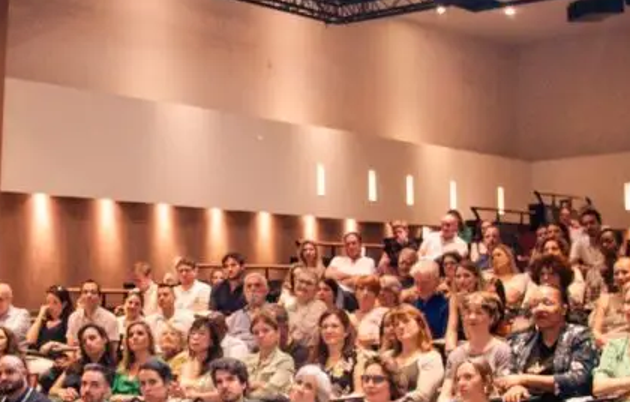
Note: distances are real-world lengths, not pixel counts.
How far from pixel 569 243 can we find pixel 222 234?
170 inches

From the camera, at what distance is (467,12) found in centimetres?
1750

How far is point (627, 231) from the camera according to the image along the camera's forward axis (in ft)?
55.1

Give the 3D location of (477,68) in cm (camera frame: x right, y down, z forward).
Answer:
(219, -179, 1896)

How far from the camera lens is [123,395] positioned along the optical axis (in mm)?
7560

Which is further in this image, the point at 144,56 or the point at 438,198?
the point at 438,198

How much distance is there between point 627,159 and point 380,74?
3.42m

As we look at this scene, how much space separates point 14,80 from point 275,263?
4109 millimetres

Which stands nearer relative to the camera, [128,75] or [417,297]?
[417,297]

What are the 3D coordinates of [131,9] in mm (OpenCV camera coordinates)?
(-1903, -1976, 14289)

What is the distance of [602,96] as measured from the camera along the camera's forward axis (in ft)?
61.4

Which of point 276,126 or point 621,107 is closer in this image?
point 276,126

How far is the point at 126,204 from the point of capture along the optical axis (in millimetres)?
13813

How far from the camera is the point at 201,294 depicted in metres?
10.7

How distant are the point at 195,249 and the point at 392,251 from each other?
2.64 m

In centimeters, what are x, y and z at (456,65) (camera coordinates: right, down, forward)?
(187, -180, 1861)

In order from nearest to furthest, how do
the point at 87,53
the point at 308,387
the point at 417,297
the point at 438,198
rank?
the point at 308,387
the point at 417,297
the point at 87,53
the point at 438,198

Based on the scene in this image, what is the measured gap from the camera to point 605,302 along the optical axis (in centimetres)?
748

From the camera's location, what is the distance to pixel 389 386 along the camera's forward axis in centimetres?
584

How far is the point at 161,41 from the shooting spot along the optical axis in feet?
47.9

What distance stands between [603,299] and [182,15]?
8389mm

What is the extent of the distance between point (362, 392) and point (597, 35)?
13.6 m

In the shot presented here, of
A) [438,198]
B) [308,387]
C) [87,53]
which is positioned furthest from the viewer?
[438,198]
